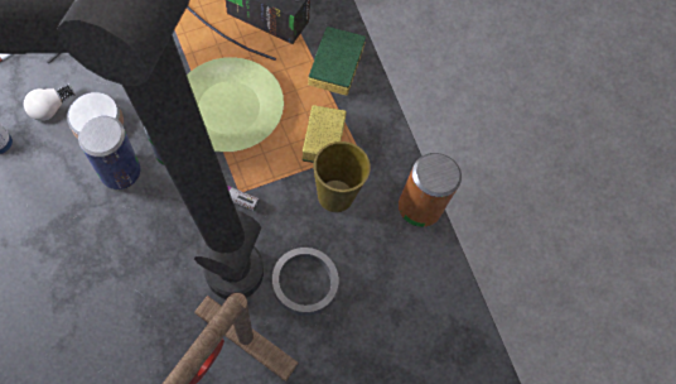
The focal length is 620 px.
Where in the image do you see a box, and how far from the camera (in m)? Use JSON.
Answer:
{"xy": [268, 3], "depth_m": 1.025}

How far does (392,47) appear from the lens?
186.1 cm

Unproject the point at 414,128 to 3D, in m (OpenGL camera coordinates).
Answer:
(0.206, 0.175, -1.753)

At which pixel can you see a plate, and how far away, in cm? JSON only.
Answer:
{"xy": [236, 101], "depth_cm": 102.4}

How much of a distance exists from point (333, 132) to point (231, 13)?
0.310 meters

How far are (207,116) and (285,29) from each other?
0.666ft

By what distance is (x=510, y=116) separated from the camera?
5.880 feet

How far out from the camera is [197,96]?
3.343 feet

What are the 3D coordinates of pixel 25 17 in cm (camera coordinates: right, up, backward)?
(-22.2, 12.5, -42.1)

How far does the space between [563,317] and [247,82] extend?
99.1 cm

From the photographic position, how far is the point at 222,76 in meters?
1.038

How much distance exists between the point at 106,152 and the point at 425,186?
441mm

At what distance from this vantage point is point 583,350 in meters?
1.542

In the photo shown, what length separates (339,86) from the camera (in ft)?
3.382

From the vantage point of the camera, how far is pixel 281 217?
95.2 cm

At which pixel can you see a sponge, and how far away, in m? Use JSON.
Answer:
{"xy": [322, 130], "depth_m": 0.979}

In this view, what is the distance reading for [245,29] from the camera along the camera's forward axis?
109.1cm
